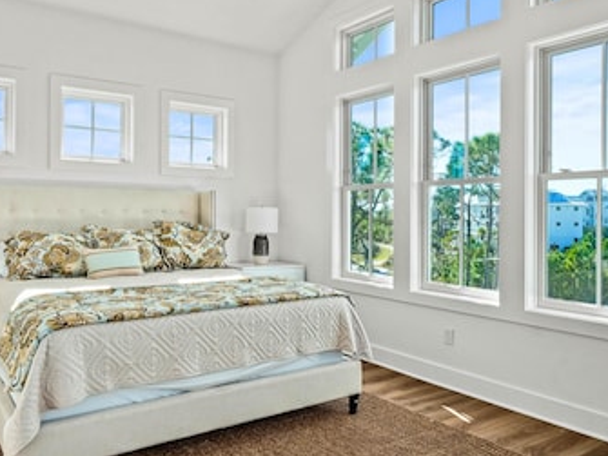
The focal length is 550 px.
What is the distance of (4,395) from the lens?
8.13 ft

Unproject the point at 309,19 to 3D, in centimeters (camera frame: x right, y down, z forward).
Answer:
(4, -191, 493)

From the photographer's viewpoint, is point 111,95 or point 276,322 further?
point 111,95

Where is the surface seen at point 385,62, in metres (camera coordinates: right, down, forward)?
(0.62, -1.29, 4.27)

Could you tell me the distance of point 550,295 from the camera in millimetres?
3449

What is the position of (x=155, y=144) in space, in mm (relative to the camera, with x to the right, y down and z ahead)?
(-1319, -738, 4664)

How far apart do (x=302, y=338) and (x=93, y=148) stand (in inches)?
101

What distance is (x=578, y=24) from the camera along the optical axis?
3.14m

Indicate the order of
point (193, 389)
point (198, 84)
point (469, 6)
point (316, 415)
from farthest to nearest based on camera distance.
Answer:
point (198, 84) > point (469, 6) > point (316, 415) > point (193, 389)

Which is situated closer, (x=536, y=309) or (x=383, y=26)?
(x=536, y=309)

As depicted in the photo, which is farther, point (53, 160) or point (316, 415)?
point (53, 160)

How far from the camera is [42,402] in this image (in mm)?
2166

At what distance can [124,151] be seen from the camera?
14.9 ft

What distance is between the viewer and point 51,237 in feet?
12.3

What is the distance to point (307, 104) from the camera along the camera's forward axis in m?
5.08

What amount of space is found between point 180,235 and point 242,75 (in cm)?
181

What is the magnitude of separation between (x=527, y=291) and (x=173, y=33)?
3527 millimetres

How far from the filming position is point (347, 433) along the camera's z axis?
9.74 ft

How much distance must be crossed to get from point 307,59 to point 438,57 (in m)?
1.53

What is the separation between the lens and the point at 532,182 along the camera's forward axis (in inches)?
134

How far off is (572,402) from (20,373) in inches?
112

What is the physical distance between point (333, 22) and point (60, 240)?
2895 mm

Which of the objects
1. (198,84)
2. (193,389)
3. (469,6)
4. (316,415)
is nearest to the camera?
(193,389)
